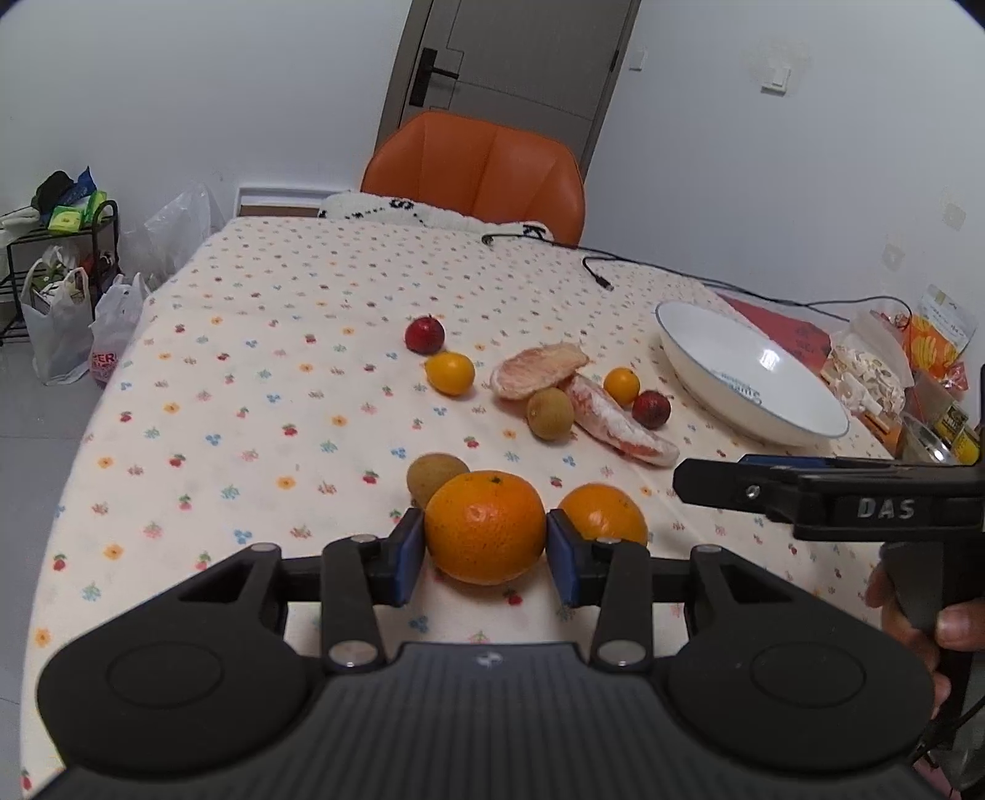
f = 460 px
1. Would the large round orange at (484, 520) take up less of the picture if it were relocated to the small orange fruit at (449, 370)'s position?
yes
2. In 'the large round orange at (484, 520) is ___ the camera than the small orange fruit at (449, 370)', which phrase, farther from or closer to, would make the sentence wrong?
farther from
